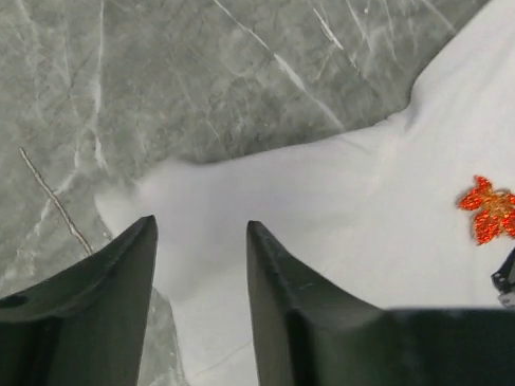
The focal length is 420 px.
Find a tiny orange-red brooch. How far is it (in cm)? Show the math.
Pixel: (497, 218)
Edges: (476, 240), (503, 190)
Size in the image = √((503 − 476)² + (240 − 190)²) = 57 px
True size ≈ 4.1 cm
Depth = focal length × true size ÷ size in the image = 420 × 4.1 ÷ 57 = 30.2 cm
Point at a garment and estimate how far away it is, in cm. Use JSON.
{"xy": [359, 203], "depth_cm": 28.7}
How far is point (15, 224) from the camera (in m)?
0.280
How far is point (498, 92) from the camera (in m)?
0.291
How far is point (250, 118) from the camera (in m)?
0.286
